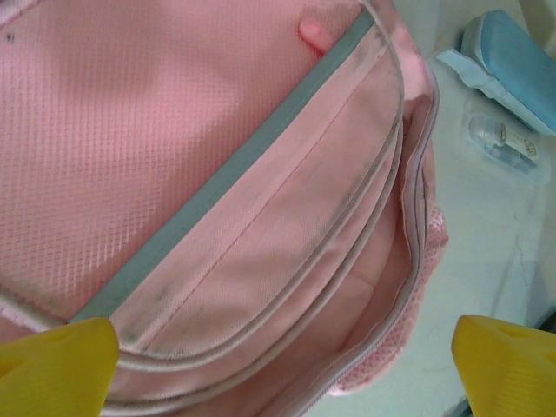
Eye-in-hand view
Input: Of the surface at (31, 221) and the slanting grey strip near (235, 174), is the latter farther from the camera? (yes/no)
Output: yes
Input: Of the surface at (33, 106) and the surface at (323, 247), is the latter farther from the camera? (yes/no)
Output: yes
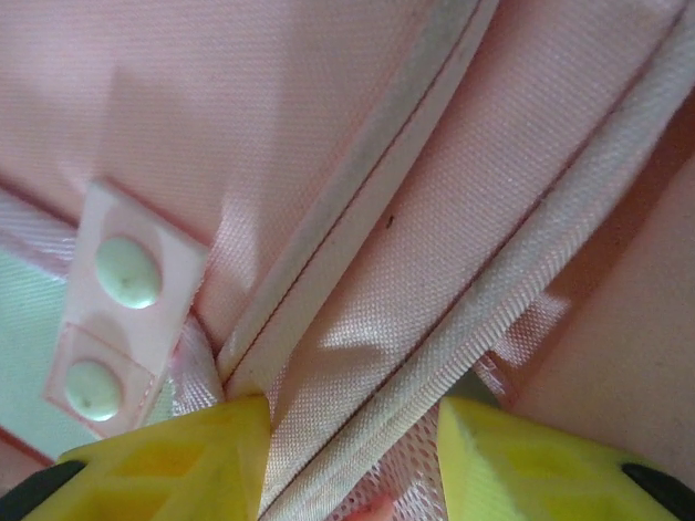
Input: Of the surface at (14, 319) and the surface at (656, 172), is the latter farther from the camera? (yes/no)
Output: no
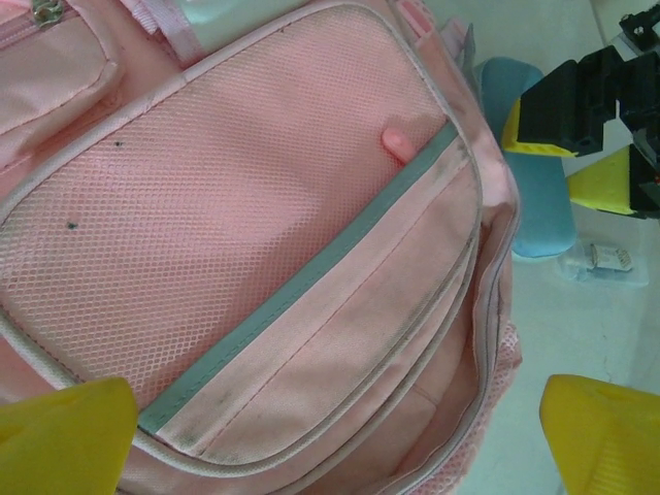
Input: Of the blue case near (528, 186) and the pink fabric near (238, 197), is the latter farther from the camera? (yes/no)
Output: no
